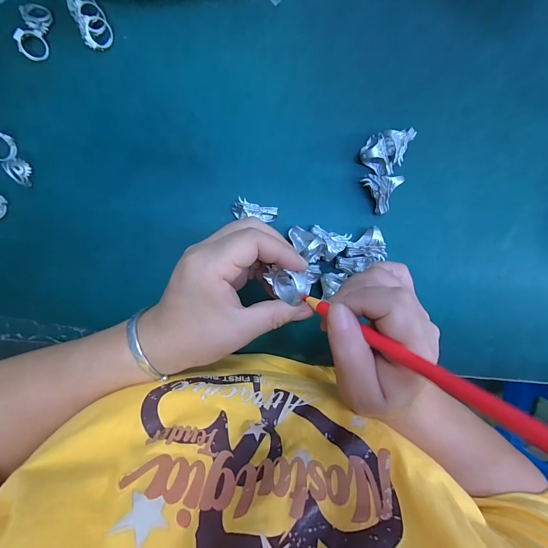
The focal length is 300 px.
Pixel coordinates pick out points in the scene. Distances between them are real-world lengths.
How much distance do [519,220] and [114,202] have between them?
0.415 m

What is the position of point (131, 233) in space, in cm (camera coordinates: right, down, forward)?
(-13.0, -3.7, 27.4)

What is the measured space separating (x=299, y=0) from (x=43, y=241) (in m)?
0.321

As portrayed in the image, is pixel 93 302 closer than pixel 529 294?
Yes

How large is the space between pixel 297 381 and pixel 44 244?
0.820 ft

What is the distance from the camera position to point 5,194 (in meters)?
0.256

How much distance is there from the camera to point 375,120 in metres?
0.293

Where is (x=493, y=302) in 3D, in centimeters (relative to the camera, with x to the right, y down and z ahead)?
(24.0, 3.1, 32.6)

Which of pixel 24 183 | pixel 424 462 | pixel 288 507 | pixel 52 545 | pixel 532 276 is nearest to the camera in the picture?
pixel 52 545

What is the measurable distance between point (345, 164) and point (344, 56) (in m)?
0.101

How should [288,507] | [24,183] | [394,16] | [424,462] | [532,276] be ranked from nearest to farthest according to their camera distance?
[288,507] → [424,462] → [24,183] → [394,16] → [532,276]

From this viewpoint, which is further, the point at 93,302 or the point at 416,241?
the point at 416,241

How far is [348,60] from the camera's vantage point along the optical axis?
288 millimetres

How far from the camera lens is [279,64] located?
0.280m

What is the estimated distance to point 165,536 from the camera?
0.411 feet

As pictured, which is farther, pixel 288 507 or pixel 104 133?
pixel 104 133

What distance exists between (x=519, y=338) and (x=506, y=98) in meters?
0.257

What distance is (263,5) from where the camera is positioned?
0.274m

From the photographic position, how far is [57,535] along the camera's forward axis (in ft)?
0.364

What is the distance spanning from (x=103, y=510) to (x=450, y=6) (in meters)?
0.472

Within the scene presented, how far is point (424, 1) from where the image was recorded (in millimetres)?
292

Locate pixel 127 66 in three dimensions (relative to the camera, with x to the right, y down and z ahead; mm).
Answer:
(-127, -180, 261)

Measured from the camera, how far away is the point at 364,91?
0.290 metres
